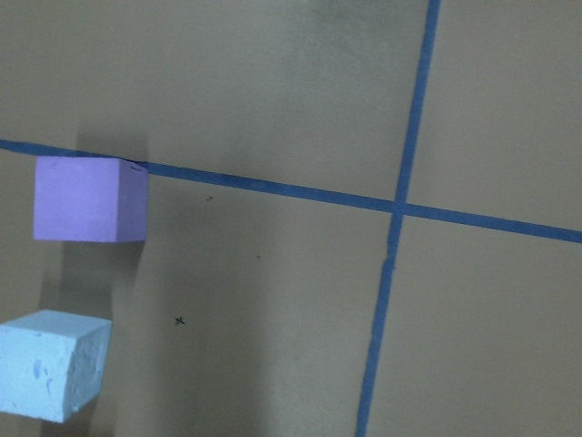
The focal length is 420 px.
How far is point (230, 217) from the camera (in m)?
0.355
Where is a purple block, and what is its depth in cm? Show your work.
Location: (89, 199)
Opposite edges: (90, 240), (91, 157)
Size in pixels = √((91 - 90)² + (240 - 157)²) = 83 px
Actual size ≈ 5.8 cm
Depth = focal length × actual size / size in pixels = 420 × 5.8 / 83 = 29.3 cm
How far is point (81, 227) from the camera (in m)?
0.295
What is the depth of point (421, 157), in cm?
35.7
